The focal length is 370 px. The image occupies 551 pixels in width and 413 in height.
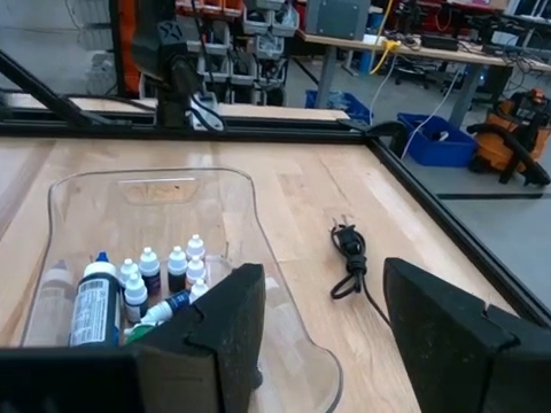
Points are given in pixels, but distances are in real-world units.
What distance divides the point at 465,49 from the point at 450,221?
258.0 centimetres

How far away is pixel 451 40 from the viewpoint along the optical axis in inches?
99.33

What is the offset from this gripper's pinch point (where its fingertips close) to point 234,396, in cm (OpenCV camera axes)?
(-2.3, 1.7, -3.7)

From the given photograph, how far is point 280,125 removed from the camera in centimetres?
70.4

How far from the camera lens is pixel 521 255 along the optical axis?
1879mm

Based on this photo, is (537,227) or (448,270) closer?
(448,270)

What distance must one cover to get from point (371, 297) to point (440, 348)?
315mm

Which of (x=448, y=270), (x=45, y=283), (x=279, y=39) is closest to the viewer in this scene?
(x=45, y=283)

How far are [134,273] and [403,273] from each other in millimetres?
275

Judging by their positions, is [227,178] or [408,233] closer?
[408,233]

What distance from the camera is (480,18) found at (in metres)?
3.39

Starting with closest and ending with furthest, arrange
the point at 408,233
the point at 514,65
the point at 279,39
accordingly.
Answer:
the point at 408,233
the point at 279,39
the point at 514,65

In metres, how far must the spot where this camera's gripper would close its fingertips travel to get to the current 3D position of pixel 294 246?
0.33

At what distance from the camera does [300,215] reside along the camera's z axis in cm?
49.2

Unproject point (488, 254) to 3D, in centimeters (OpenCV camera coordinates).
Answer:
(26.2, 5.9, 44.5)

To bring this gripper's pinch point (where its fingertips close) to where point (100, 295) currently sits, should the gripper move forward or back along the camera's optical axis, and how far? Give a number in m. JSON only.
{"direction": "forward", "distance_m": 0.194}

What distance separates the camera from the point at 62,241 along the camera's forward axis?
1.260 feet

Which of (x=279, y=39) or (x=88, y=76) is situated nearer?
(x=279, y=39)

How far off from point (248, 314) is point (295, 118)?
2.253ft

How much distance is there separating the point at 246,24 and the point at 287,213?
1.77m

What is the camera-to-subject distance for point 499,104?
262.6cm

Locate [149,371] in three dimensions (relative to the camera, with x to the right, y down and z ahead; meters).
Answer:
(-0.013, 0.017, 0.038)

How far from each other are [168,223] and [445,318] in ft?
1.33

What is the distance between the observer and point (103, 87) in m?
2.55

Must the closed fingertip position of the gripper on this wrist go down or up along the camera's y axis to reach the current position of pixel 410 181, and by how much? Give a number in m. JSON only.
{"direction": "up", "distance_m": 0.059}

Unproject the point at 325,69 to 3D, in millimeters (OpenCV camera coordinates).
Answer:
(345, -942, 2548)

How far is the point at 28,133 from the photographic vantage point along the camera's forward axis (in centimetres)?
56.6
